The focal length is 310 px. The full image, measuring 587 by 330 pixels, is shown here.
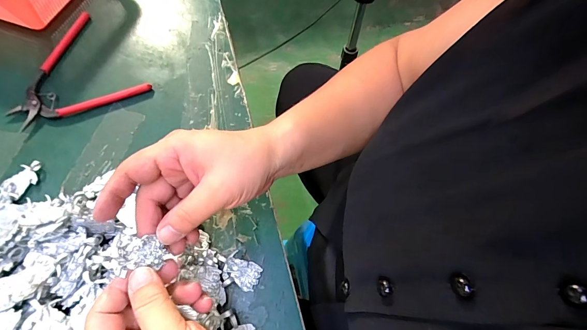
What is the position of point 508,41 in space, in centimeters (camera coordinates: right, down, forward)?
(12.1, -7.0, 17.6)

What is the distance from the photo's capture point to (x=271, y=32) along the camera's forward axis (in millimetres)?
1462

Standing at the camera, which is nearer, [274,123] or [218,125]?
[274,123]

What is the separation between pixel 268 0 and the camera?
1594 mm

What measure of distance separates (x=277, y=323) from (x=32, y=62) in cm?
40.8

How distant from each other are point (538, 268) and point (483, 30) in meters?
0.137

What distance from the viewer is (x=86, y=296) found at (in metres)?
0.246

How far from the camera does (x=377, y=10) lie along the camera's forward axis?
1509 millimetres

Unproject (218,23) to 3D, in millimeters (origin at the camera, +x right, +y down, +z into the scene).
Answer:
(-98, -186, 411)

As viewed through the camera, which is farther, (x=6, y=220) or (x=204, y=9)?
(x=204, y=9)

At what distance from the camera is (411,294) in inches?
6.66

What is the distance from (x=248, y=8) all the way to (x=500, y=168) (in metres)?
1.648

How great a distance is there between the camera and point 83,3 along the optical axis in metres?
0.416

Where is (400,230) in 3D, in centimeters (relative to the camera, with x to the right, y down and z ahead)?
(6.3, 3.9, 18.5)

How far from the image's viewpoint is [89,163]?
0.326 metres

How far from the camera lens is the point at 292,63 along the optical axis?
52.91 inches

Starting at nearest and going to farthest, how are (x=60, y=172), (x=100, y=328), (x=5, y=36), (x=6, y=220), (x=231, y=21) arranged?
(x=100, y=328)
(x=6, y=220)
(x=60, y=172)
(x=5, y=36)
(x=231, y=21)

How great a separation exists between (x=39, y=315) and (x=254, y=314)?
0.163 m

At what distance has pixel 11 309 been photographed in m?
0.237

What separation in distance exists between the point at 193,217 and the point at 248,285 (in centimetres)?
10.1

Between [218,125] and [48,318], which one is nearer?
[48,318]

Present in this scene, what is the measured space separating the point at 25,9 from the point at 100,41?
7.7cm

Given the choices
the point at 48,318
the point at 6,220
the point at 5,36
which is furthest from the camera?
the point at 5,36
